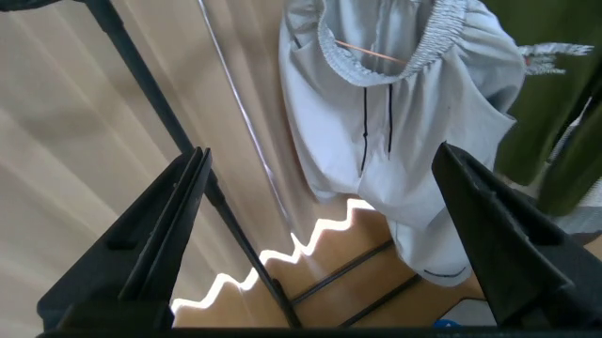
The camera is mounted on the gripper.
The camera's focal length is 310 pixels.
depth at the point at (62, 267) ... 72.6 centimeters
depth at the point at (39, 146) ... 53.6 centimeters
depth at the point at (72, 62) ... 47.9 centimeters
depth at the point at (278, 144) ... 75.3 centimeters
